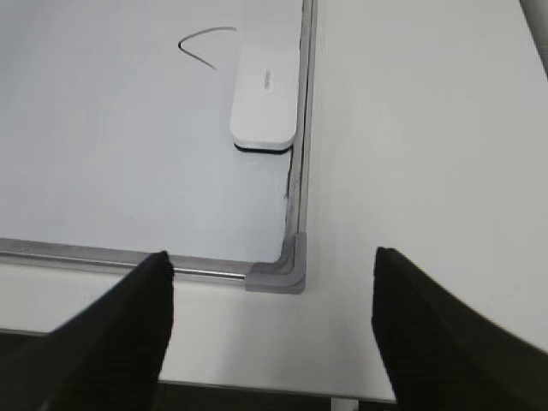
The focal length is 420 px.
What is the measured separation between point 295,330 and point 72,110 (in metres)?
0.298

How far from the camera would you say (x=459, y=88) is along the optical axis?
1.505ft

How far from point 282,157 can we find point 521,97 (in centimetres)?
27.5

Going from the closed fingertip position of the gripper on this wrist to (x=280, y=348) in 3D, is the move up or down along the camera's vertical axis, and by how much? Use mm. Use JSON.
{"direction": "down", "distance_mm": 91}

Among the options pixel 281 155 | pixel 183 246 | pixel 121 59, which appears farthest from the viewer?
pixel 121 59

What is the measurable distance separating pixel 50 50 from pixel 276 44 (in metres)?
0.246

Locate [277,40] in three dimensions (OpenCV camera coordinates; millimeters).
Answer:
(2, -169, 477)

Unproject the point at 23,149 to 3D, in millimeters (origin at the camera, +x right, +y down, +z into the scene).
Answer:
(-231, -37, 388)

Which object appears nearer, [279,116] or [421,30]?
[279,116]

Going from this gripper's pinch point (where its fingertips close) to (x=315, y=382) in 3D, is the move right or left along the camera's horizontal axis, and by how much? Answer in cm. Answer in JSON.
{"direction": "right", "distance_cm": 2.9}

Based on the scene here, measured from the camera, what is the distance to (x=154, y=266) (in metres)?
0.106

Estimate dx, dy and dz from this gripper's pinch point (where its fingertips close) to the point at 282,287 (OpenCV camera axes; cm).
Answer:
(0.7, 4.9, 19.9)

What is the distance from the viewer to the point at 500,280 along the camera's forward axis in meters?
0.342

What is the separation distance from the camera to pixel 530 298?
335 millimetres

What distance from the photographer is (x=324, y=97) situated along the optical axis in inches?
17.54

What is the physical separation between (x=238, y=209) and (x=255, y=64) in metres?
0.161

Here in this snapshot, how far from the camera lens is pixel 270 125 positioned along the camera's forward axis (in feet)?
1.248

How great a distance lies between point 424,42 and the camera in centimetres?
49.7

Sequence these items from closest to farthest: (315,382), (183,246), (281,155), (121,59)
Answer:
(315,382) → (183,246) → (281,155) → (121,59)

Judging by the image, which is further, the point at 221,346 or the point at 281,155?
the point at 281,155

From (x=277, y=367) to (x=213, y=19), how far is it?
38.7cm

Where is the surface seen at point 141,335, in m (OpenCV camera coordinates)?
(-0.030, 0.032, 0.094)

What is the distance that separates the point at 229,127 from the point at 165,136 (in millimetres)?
67

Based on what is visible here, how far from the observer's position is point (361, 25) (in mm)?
509

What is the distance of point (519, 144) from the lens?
42.0cm

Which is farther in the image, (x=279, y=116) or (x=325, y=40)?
(x=325, y=40)

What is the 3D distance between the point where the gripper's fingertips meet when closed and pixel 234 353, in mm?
209
